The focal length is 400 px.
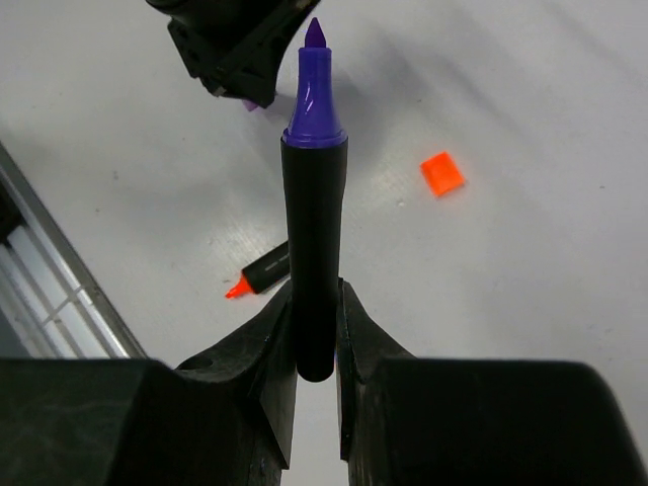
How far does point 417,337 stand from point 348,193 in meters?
0.140

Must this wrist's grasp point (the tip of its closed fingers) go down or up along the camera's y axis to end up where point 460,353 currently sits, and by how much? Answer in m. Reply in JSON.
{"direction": "down", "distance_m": 0.076}

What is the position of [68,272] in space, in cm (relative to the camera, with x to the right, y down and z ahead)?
(-27.2, 3.3, 40.7)

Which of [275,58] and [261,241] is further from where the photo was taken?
[261,241]

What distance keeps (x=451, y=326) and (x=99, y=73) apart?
43.9 cm

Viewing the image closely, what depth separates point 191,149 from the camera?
15.49 inches

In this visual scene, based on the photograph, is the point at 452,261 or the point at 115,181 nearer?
the point at 452,261

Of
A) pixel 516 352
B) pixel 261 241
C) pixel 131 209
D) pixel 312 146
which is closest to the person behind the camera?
pixel 312 146

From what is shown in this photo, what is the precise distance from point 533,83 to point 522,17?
6.0 centimetres

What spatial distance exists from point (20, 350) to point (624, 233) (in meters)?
0.582

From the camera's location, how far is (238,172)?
382 mm

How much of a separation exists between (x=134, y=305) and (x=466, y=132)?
354mm

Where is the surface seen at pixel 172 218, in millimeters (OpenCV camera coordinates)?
(-157, -22, 392)

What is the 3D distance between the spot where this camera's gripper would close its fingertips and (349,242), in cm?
21.0

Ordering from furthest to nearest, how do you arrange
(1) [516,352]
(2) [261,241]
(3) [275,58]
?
(2) [261,241] → (1) [516,352] → (3) [275,58]

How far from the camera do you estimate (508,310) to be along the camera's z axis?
0.329 m

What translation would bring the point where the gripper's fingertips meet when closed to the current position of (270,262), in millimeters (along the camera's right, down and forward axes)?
(-49, 1, 205)

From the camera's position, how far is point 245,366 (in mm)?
73

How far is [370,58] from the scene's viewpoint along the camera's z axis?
36.6cm

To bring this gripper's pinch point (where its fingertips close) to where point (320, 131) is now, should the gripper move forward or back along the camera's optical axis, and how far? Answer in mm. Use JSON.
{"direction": "back", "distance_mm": 56}

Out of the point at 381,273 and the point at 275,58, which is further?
the point at 381,273

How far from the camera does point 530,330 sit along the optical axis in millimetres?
324

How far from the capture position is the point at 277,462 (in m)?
0.089

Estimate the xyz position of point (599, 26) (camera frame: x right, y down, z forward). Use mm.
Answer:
(226, -180, 331)

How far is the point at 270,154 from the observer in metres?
0.378

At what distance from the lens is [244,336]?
92 mm

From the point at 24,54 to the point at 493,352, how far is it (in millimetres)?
577
